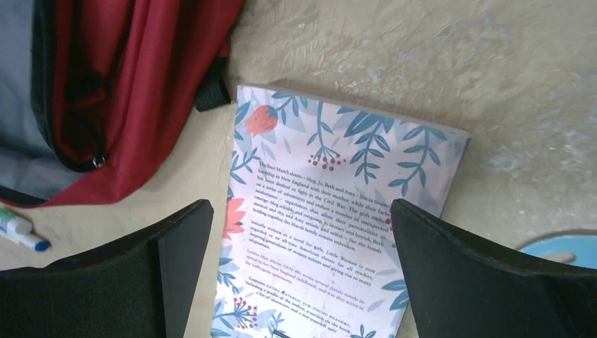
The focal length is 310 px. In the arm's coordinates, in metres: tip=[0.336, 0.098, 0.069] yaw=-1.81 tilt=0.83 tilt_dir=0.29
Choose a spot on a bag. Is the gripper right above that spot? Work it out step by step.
Bag: pixel (108, 61)
Going straight down, the gripper lands at: (328, 190)
Error right in the picture ~ -0.151 m
Error up in the picture ~ 0.078 m
Picture right, in the arm's axes = (cos(yaw), sin(yaw)) = (cos(-1.81), sin(-1.81)) = (-0.237, -0.972)
Picture up, in the arm's axes = (-sin(yaw), cos(yaw)) = (0.972, -0.237)
Move = error right * picture right + error up * picture up = -0.151 * (-0.237, -0.972) + 0.078 * (0.972, -0.237) = (0.112, 0.128) m
New position = tip + move = (0.336, 0.098) + (0.112, 0.128) = (0.448, 0.226) m
Distance to move = sqrt(0.112**2 + 0.128**2) = 0.170 m
Lined up (within 0.02 m)? 0.170 >= 0.02, so no
